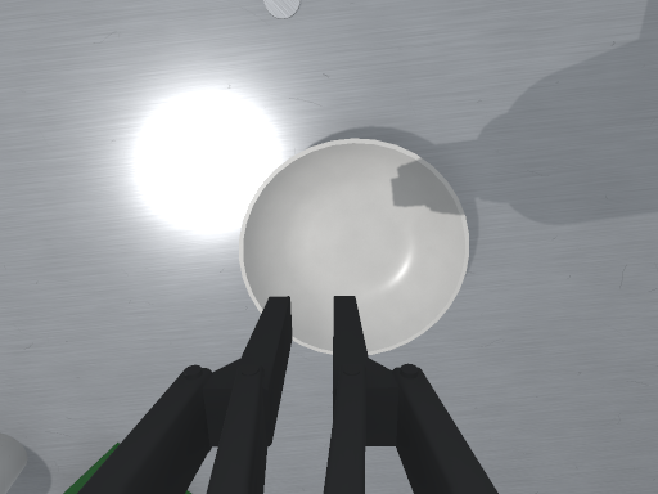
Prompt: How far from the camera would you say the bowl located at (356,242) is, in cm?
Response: 32.8 centimetres

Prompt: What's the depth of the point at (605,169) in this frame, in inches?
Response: 12.4 inches

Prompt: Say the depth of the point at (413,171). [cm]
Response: 29.0 centimetres

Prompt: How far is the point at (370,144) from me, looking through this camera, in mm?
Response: 274 millimetres

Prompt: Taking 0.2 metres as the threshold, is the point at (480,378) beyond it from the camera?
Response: yes

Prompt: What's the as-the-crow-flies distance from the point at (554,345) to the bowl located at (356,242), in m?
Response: 0.198 metres

